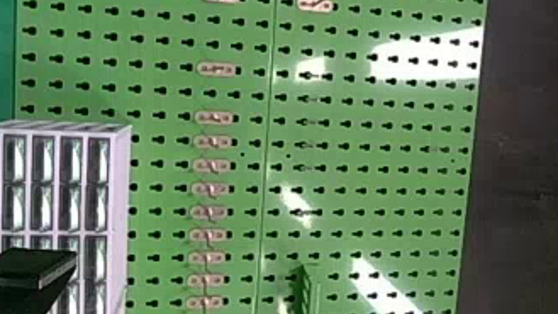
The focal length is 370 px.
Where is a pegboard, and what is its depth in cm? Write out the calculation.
Location: (345, 99)
Endpoints: (17, 112), (474, 112)
Apparent size = 474 - 17 = 457 px
True size ≈ 98.2 cm
Depth = focal length · true size / apparent size = 370 · 98.2 / 457 = 79.5 cm
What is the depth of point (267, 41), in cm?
76.1
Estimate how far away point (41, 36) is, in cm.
69.2
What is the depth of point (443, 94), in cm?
83.5
